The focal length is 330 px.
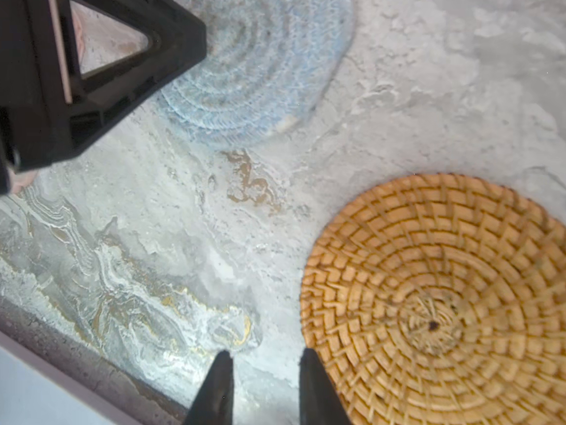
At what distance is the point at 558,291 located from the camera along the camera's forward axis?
123 mm

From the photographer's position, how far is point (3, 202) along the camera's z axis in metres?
0.203

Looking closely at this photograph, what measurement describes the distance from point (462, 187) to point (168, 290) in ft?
0.464

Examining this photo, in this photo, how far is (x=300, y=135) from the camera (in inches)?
5.82

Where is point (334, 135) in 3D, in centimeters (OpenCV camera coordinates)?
(2.2, -3.2, 14.4)

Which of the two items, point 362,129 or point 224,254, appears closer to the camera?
point 362,129

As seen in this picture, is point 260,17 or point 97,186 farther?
point 97,186

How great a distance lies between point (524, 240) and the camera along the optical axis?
124 millimetres

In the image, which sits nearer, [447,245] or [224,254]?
[447,245]

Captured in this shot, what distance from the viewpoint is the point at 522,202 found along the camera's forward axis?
0.406 ft

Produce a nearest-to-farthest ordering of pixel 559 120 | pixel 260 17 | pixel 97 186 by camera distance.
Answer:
1. pixel 559 120
2. pixel 260 17
3. pixel 97 186

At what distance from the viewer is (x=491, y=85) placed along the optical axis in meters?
0.127

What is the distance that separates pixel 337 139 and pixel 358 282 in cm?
5.7

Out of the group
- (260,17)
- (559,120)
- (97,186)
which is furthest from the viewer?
(97,186)

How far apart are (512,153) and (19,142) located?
160 mm

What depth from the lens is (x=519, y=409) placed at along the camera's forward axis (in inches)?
5.14

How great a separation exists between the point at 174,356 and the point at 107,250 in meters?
0.065

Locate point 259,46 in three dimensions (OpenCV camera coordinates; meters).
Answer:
(-0.011, -0.074, 0.150)

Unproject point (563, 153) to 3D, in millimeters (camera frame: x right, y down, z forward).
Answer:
(100, -20, 124)

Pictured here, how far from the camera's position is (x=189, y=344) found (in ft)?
0.561

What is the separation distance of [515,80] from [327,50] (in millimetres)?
72

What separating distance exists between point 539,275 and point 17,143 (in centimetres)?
16.9

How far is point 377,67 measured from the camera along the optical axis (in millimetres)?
137
